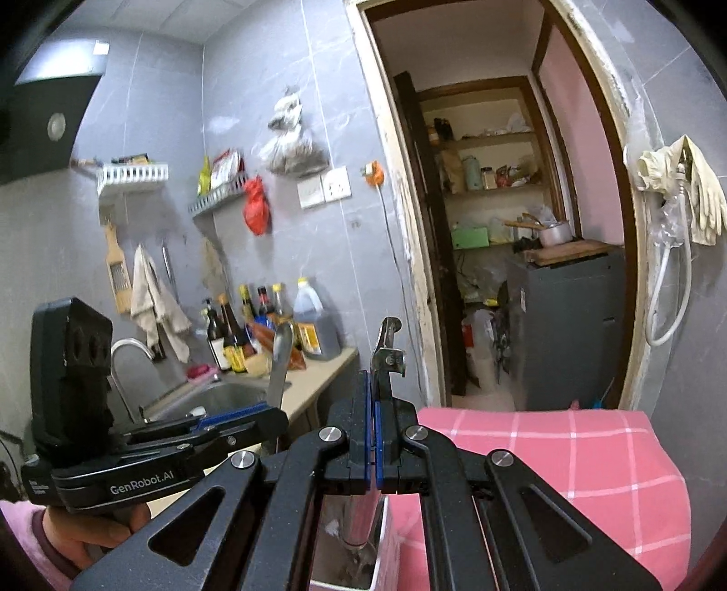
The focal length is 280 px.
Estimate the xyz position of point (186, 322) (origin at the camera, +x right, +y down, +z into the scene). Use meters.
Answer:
(-0.612, 0.051, 0.818)

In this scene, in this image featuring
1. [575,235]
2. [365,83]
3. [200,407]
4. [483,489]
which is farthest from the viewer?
[575,235]

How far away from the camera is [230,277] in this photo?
3.353 ft

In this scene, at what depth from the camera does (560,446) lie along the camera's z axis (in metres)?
0.304

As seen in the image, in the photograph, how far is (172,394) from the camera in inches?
29.22

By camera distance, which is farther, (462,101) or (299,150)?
(462,101)

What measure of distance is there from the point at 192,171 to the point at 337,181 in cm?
64.3

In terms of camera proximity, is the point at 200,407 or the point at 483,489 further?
the point at 200,407

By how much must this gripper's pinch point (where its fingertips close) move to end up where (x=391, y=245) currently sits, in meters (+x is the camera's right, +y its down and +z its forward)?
(0.071, -0.205, 0.621)

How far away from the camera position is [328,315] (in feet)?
2.717

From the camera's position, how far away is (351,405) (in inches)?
3.65

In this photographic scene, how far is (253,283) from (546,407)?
4.480 ft

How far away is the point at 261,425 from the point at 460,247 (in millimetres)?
1768

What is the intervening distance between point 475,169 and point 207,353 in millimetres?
1889

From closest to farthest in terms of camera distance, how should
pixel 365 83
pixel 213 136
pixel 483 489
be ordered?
pixel 483 489, pixel 365 83, pixel 213 136

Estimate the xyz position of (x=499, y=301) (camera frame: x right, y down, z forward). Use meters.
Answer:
(0.832, -0.034, 1.601)

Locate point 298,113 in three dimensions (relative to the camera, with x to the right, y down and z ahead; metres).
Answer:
(-0.191, -0.555, 0.650)

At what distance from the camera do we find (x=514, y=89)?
4.210 ft

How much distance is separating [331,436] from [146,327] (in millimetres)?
902

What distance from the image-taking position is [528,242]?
1530 millimetres

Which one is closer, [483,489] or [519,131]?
[483,489]

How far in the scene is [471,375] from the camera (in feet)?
5.420

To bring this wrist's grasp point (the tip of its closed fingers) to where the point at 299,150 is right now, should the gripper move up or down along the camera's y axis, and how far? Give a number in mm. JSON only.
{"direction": "up", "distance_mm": 465}

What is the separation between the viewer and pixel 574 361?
3.055ft

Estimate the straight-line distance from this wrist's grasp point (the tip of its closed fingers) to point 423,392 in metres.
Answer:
0.784

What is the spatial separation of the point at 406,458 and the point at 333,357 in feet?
2.577

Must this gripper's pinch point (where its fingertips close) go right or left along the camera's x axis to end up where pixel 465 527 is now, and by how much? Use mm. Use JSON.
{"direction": "right", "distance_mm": 20}
